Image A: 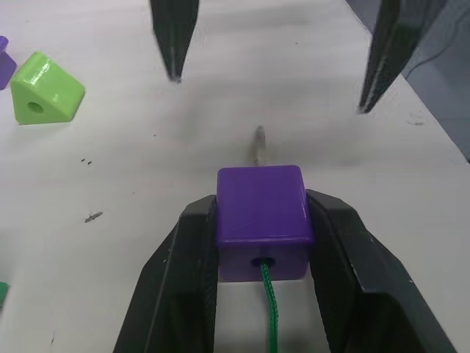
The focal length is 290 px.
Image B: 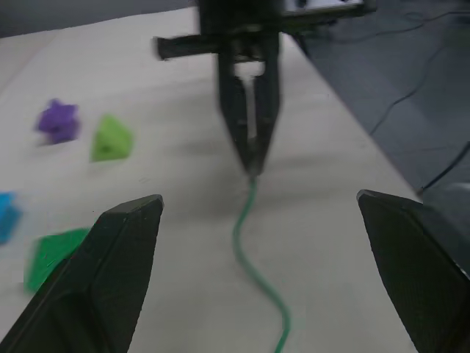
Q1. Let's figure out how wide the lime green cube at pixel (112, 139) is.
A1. 1.3 inches

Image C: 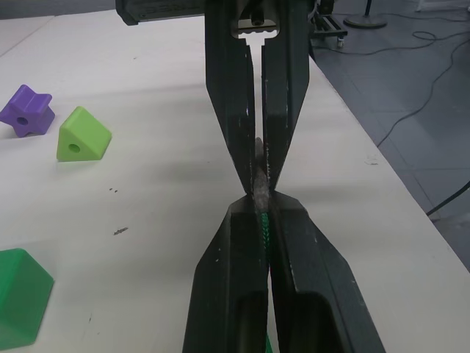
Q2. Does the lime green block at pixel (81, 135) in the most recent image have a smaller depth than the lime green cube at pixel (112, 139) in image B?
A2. yes

